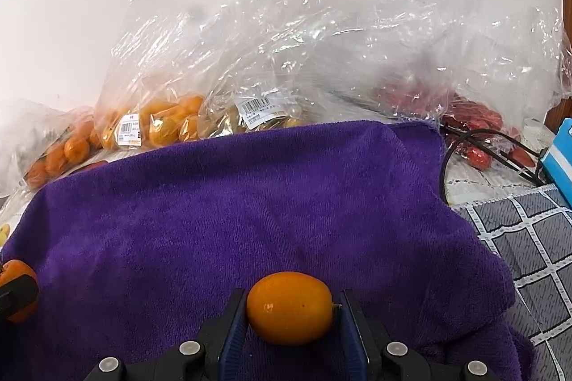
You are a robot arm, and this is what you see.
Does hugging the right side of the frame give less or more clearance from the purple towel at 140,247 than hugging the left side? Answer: more
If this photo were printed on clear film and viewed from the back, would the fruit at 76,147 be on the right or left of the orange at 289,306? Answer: right
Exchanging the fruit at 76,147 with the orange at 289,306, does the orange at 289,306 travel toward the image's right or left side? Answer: left
